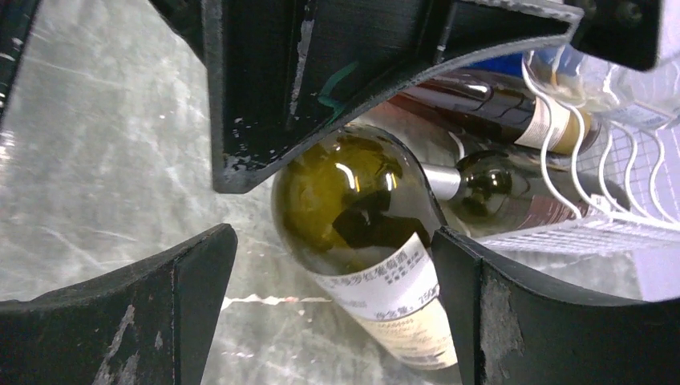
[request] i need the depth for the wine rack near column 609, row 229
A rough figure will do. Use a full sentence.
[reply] In camera coordinates, the wine rack near column 609, row 229 has a depth of 26cm.
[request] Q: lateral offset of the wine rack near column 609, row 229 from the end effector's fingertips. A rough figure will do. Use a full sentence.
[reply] Relative to the jaws, the side-to-side position of the wine rack near column 609, row 229 is 21cm to the right.
